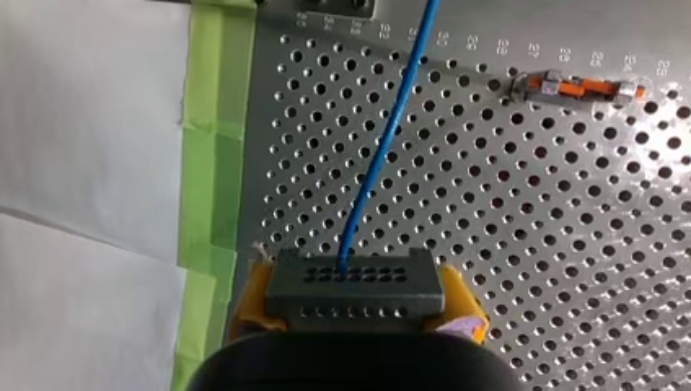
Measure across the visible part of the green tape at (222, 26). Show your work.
True size ≈ 5.1 cm
Opposite edges: (180, 192), (241, 197)
Size in the image = √((241 − 180)² + (197 − 192)²) = 61 px
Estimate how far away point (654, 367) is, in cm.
35.7
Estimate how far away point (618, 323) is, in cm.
35.5
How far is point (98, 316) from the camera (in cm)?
45.3
